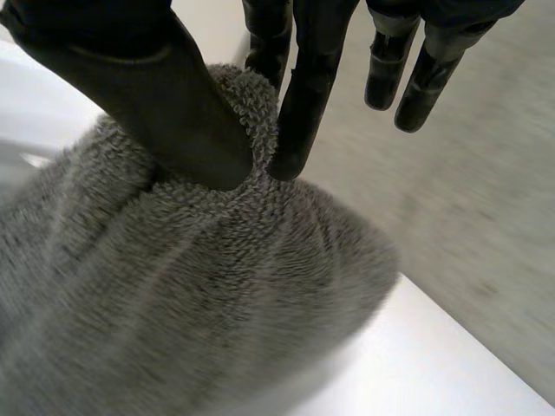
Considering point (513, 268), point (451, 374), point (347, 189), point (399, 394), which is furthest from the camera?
point (347, 189)

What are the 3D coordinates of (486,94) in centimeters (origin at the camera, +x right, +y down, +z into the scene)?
(35.0, -18.4, 56.0)

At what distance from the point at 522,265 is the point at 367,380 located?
34.5cm

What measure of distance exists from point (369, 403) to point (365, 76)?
59.2 cm

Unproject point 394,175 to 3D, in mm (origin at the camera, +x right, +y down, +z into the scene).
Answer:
(229, -57, 653)

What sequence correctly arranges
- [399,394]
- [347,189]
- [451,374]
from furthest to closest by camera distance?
[347,189] > [451,374] > [399,394]

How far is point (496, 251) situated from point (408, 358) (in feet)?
0.845

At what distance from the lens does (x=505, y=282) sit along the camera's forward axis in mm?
536

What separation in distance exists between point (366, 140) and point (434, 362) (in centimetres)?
42.0

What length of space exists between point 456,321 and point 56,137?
0.655 metres

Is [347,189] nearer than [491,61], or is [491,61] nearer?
[491,61]

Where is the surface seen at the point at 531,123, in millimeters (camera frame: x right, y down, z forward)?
(396, -126, 521)

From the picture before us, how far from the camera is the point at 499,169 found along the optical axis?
1.788 ft

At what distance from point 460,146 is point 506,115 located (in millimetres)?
79

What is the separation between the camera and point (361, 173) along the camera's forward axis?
2.280 feet

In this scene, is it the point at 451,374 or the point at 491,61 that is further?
the point at 491,61

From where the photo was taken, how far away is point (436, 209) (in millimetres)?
603

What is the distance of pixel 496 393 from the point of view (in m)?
0.448

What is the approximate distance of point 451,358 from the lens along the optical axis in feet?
1.524

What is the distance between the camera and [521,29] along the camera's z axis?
0.533 meters

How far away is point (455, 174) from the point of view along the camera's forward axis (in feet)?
1.922

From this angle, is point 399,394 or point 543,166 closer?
point 399,394

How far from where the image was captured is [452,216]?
587 mm
